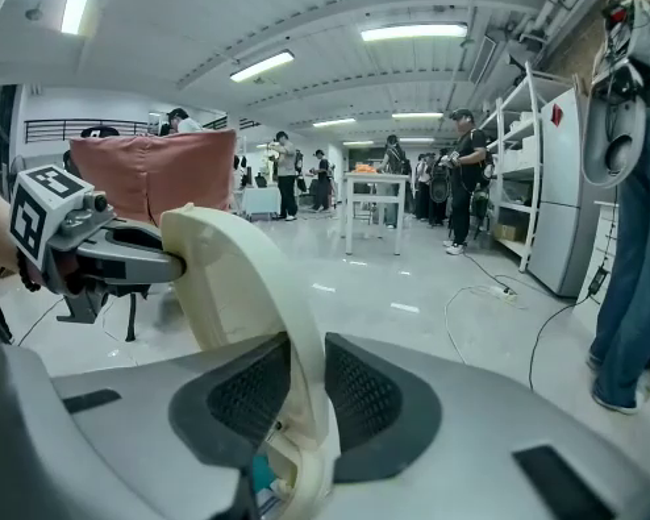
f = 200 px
The surface at x=369, y=236 is at a depth of 2.8 m.
From the viewpoint of this photo, the surface at x=279, y=246 is 2.2 m away.
By my estimate, the surface at x=400, y=338 is 0.9 m from the camera.
Of the surface at x=219, y=166 and the surface at x=321, y=123, the one with the larger depth is the surface at x=321, y=123.
The surface at x=200, y=90 lies at roughly 2.9 m from the camera.
The surface at x=279, y=62 sits 2.0 m from the camera.
